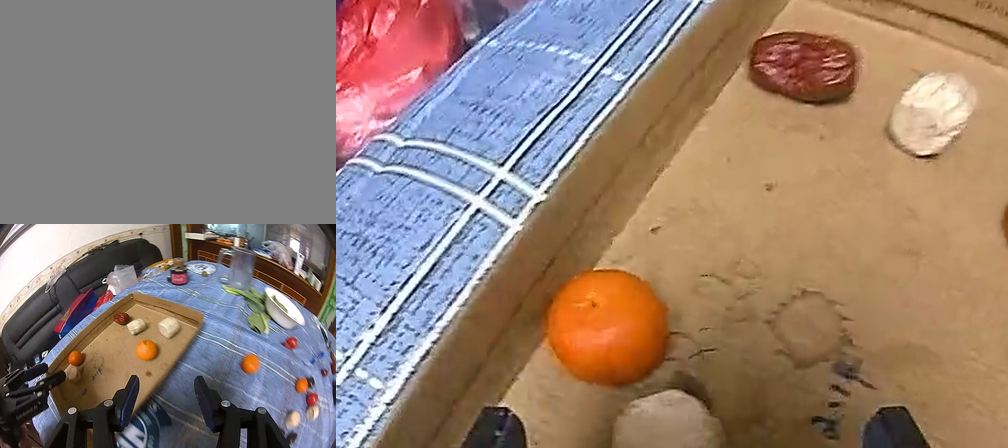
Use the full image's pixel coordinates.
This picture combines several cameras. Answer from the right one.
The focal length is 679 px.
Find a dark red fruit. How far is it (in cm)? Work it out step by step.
Position in the image: (805, 66)
Edge pixels: (749, 61), (856, 73)
Size in the image = sqrt((856 - 749)**2 + (73 - 61)**2) = 108 px
Actual size ~ 4.3 cm
Depth = focal length * actual size / size in the image = 679 * 4.3 / 108 = 27.0 cm
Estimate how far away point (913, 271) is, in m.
0.220
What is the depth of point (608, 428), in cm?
18.5
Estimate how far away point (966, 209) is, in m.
0.239
